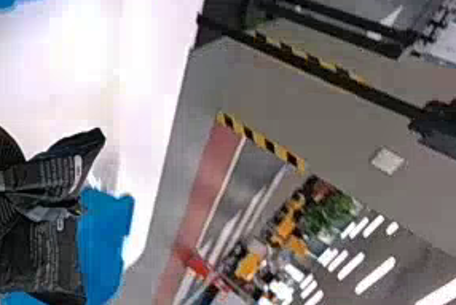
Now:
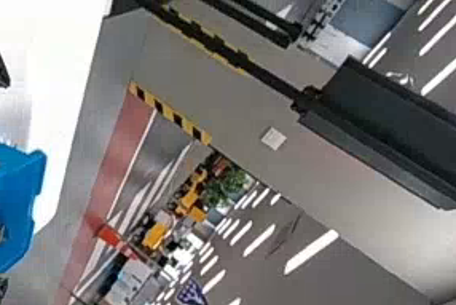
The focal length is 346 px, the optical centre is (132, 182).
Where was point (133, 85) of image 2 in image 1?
[220, 115]
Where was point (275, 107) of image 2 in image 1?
[386, 126]
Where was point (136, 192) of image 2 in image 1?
[226, 221]
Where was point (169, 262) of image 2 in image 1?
[265, 295]
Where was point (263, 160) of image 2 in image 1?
[376, 186]
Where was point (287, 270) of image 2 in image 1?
out of view
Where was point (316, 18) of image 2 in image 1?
[435, 18]
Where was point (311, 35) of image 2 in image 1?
[430, 38]
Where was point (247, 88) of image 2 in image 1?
[350, 107]
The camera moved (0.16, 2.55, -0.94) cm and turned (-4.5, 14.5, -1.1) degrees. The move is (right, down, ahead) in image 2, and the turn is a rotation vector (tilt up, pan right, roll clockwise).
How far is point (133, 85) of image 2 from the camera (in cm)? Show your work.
In image 1: (220, 115)
Lens distortion: small
Without the rotation = (220, 115) rotated by (4.5, -14.5, 1.1) degrees = (133, 90)
Shift in y = 90 − 85 = 5 px, too small to triangulate
Depth ≈ 278.8 cm
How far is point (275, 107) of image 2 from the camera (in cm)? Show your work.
In image 1: (386, 126)
Lens distortion: small
Without the rotation = (386, 126) rotated by (4.5, -14.5, 1.1) degrees = (274, 111)
Shift in y = 111 − 107 = 4 px, too small to triangulate
Depth ≈ 224.9 cm
